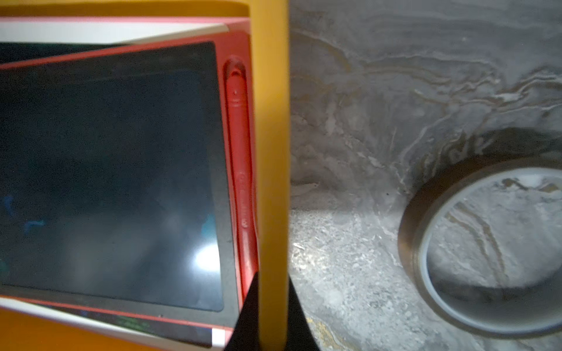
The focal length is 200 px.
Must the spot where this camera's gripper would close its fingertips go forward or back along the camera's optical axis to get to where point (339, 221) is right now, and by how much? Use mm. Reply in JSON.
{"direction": "forward", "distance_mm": 26}

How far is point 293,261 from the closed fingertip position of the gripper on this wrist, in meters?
0.038

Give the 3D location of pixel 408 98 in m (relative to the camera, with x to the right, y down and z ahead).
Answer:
(0.070, -0.036, 0.102)

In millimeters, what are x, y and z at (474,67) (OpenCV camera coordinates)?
(98, -48, 95)

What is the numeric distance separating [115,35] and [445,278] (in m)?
0.223

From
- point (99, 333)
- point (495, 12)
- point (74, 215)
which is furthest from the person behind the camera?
point (99, 333)

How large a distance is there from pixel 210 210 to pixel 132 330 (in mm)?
112

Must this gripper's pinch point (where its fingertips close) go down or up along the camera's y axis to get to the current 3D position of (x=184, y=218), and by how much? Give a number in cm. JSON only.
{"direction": "up", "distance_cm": 2.6}

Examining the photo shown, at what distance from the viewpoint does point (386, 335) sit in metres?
0.132

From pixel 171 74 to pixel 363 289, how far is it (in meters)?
0.163

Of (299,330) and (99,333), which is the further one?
(99,333)

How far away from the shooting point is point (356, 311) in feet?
0.431

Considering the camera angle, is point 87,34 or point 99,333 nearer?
point 87,34

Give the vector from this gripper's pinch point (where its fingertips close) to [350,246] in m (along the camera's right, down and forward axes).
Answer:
(0.048, -0.008, 0.028)

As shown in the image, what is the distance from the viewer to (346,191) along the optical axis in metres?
0.117

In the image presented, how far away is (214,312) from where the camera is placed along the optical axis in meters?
0.123

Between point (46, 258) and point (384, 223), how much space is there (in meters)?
0.227

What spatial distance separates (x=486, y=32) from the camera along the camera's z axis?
9.2 cm

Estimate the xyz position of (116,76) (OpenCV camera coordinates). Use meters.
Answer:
(-0.083, -0.047, 0.103)

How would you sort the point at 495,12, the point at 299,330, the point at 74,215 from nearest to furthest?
1. the point at 299,330
2. the point at 495,12
3. the point at 74,215

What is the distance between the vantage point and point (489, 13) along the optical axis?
9.0cm

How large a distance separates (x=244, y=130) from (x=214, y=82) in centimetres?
2.6

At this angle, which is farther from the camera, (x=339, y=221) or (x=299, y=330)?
(x=339, y=221)

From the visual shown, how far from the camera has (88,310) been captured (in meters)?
0.142

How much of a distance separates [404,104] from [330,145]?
42mm

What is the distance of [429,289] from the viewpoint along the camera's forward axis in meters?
0.107

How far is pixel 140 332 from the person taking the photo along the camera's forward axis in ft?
0.461
